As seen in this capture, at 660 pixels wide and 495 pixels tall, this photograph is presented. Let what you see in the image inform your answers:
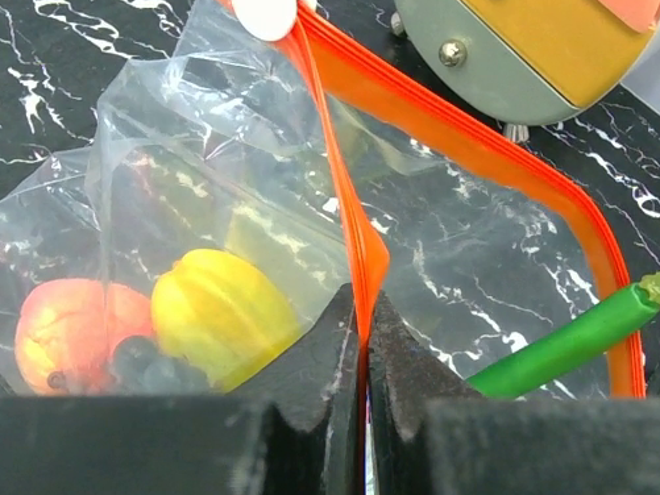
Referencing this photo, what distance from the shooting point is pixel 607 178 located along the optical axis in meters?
0.515

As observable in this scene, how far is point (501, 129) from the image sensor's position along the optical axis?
0.508m

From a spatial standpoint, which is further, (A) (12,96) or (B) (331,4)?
(B) (331,4)

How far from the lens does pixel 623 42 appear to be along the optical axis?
0.353 metres

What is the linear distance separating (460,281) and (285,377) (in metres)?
0.384

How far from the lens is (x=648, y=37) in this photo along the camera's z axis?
343 millimetres

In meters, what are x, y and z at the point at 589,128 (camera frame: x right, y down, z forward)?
(0.257, -0.118, 0.541)

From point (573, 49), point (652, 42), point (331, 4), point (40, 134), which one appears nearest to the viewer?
point (652, 42)

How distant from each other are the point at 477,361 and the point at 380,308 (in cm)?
30.8

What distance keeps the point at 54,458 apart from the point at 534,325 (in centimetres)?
44.6

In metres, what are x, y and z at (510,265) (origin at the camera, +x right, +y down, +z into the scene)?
(0.156, 0.015, 0.481)

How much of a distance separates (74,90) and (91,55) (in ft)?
0.123

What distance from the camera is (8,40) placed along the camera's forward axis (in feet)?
1.501

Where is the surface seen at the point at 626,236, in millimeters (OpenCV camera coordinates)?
(265, -10, 489)

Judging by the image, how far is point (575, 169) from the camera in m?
0.512

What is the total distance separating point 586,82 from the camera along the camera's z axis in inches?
15.41

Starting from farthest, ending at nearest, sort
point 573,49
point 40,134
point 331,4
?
1. point 331,4
2. point 40,134
3. point 573,49

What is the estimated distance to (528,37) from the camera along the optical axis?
406 mm

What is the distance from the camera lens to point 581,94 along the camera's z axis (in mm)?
401

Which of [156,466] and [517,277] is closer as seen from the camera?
[156,466]

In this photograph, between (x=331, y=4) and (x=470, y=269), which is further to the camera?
(x=331, y=4)

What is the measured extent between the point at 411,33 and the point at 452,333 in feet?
0.877

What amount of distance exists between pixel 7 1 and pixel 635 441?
1.851ft
